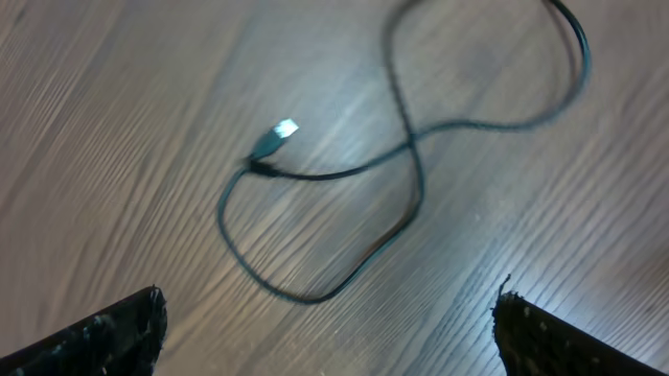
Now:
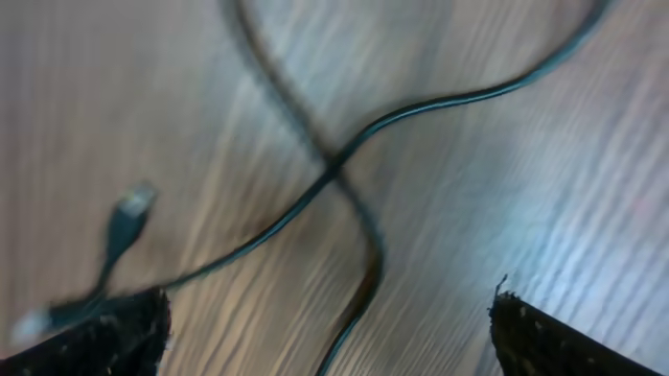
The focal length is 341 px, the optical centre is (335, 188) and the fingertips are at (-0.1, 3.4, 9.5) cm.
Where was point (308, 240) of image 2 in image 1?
[377, 184]
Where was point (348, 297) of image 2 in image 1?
[388, 227]
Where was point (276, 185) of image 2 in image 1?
[370, 145]
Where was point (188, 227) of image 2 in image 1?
[309, 153]
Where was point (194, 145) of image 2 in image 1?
[332, 107]
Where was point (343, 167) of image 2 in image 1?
[415, 142]
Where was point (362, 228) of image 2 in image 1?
[413, 182]
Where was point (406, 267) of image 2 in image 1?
[431, 216]
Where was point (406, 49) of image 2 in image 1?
[469, 91]
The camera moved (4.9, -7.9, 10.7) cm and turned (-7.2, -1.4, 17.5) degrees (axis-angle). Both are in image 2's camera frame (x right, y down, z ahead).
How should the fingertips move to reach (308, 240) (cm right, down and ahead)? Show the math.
Same point in image 1: (377, 184)
Lens distortion: small
With the camera's turn undone = (377, 184) rotated by (7.2, 1.4, -17.5) degrees = (376, 127)
Shift in y = 127 − 240 = -113 px
Pixels from centre = 127 − 188 = -61 px
Depth = (focal length × move down − pixels from centre × move ahead) ÷ shift = (341 × (-7.9) − (-61) × 10.7) ÷ (-113) = (-2693.9 − (-652.7)) ÷ (-113) = -2041.2 ÷ (-113) = 18.1 cm
Right of the camera = (x − centre x) × depth ÷ focal length = (308 − 335) × 18.1 ÷ 341 = -1.4 cm
Down from the camera = (y − centre y) × depth ÷ focal length = (240 − 188) × 18.1 ÷ 341 = 2.8 cm
Offset = (right, down, depth) − fingertips = (-1.4, 2.8, 18.1) − (-0.1, 3.4, 9.5) = (-1.3, -0.6, 8.6) cm
Between the fingers? no
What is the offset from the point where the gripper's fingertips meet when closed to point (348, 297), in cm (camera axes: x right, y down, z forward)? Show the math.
Same point in image 1: (388, 227)
Lens distortion: small
With the camera's turn undone = (388, 227) rotated by (7.2, 1.4, -17.5) degrees = (399, 166)
Shift in y = 166 − 297 = -131 px
Pixels from centre = 166 − 188 = -22 px
Depth = (focal length × move down − pixels from centre × move ahead) ÷ shift = (341 × (-7.9) − (-22) × 10.7) ÷ (-131) = (-2693.9 − (-235.4)) ÷ (-131) = -2458.5 ÷ (-131) = 18.8 cm
Right of the camera = (x − centre x) × depth ÷ focal length = (348 − 335) × 18.8 ÷ 341 = 0.7 cm
Down from the camera = (y − centre y) × depth ÷ focal length = (297 − 188) × 18.8 ÷ 341 = 6.0 cm
Offset = (right, down, depth) − fingertips = (0.7, 6.0, 18.8) − (-0.1, 3.4, 9.5) = (0.8, 2.6, 9.3) cm
Between the fingers? no
